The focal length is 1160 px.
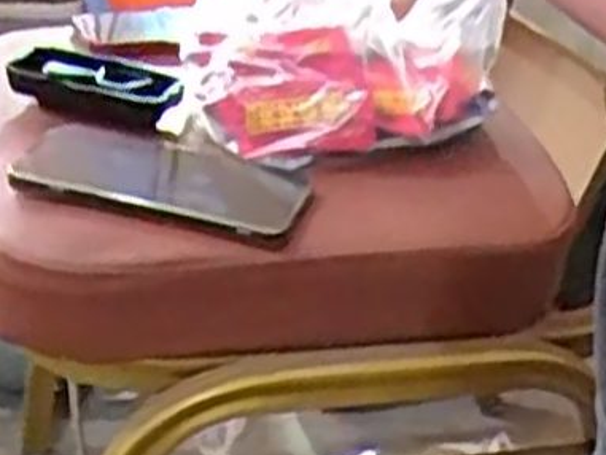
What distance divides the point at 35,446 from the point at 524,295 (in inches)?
24.68

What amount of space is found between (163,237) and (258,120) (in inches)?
5.35

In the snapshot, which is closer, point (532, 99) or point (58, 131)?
point (58, 131)

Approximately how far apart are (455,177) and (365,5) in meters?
0.127

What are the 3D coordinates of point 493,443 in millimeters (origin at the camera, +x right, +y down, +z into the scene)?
(205, 231, 1238)

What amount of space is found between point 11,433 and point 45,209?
647mm

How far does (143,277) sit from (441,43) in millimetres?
255

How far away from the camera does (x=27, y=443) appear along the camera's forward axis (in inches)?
45.84

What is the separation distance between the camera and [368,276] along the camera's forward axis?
684mm

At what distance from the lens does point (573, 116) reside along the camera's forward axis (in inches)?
52.48

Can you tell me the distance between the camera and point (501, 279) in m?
0.719

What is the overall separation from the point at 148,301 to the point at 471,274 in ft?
0.653

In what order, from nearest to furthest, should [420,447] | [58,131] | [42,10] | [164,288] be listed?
[164,288] < [58,131] < [420,447] < [42,10]

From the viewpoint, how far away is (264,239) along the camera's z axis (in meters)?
0.655

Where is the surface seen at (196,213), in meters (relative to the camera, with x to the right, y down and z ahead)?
(-0.059, -0.008, 0.651)

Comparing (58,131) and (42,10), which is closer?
(58,131)

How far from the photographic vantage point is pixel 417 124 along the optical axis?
2.421 feet

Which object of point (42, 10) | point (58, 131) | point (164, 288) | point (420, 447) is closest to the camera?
point (164, 288)

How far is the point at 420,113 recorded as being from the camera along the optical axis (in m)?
0.736

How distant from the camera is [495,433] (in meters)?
1.235

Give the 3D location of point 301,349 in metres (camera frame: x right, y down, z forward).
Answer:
(-0.001, 0.071, 0.679)

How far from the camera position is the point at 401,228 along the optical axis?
0.721 meters

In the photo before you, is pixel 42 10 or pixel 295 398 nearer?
pixel 295 398
